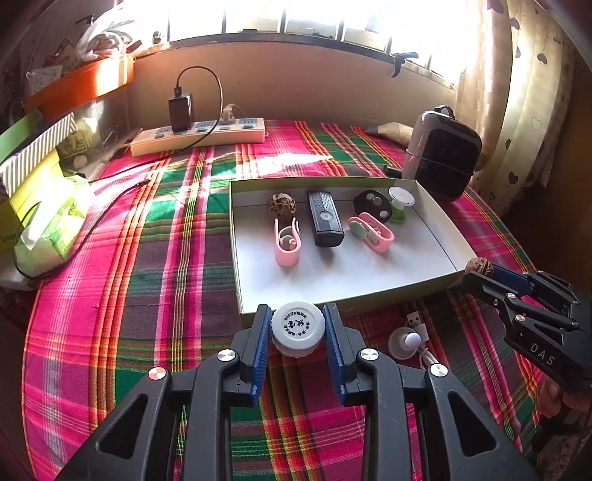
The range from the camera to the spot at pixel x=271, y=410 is 12.2 centimetres.
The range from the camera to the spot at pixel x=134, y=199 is 24.8 centimetres.
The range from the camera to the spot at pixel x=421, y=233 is 25.9 centimetres.
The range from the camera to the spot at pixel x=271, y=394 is 13.0 centimetres.
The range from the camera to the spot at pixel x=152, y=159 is 32.9 centimetres.
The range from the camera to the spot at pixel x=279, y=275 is 19.5 centimetres.
